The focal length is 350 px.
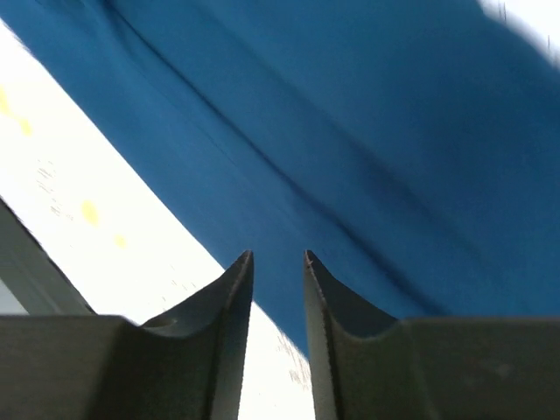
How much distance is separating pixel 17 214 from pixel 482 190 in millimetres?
462

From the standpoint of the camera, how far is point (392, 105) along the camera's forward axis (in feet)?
0.583

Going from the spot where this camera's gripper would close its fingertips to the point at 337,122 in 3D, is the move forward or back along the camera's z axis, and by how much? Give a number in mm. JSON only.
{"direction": "forward", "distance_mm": 45}

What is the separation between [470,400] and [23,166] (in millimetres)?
438

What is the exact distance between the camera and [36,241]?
1.287 feet

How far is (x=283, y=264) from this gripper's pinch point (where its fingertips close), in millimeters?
94

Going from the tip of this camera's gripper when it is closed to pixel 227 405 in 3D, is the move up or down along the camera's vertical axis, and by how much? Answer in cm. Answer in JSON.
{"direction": "down", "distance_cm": 2.6}

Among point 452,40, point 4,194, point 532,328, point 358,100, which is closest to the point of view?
point 532,328

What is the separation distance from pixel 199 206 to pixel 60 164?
168 mm

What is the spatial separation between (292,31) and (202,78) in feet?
0.230

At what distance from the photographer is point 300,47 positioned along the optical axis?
0.188m

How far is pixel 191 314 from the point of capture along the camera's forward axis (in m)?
0.081

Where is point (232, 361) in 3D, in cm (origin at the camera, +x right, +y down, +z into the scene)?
(-1.2, 3.7, 8.6)

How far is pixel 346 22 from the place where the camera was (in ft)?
0.572

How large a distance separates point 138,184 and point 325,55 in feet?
0.616

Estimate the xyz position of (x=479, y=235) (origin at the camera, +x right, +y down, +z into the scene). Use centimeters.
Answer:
(10.6, 1.2, 18.2)

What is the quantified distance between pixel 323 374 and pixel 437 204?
140 millimetres

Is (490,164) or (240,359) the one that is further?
(490,164)

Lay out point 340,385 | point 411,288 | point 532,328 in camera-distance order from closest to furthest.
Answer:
point 532,328, point 340,385, point 411,288

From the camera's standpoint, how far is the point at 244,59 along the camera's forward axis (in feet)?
0.679

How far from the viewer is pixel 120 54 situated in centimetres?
24.5

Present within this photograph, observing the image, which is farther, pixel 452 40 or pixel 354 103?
pixel 354 103

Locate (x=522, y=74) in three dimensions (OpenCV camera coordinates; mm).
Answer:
(109, -63, 153)

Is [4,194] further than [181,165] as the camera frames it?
Yes

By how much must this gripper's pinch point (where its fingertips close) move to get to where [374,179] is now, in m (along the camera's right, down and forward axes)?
(0.055, -0.039, 0.048)

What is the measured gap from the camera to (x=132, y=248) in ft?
1.051

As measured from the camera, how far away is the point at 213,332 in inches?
2.69
